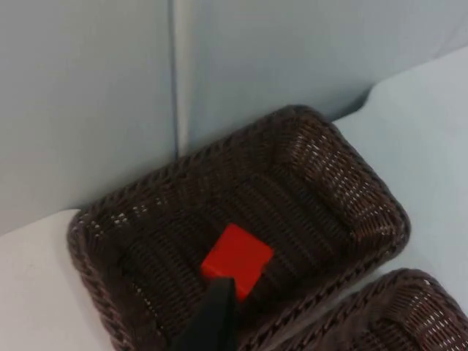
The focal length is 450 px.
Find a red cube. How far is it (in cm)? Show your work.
Pixel: (237, 260)
Opposite edges: (214, 245), (260, 276)
Size in the image = √((260 − 214)² + (276 − 245)²) = 55 px
Actual size ≈ 5.0 cm
Distance from the camera = focal length × actual size ÷ size in the image = 450 × 5.0 ÷ 55 = 40.9 cm
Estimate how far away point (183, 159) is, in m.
0.440
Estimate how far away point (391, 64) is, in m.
0.579
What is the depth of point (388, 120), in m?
0.576
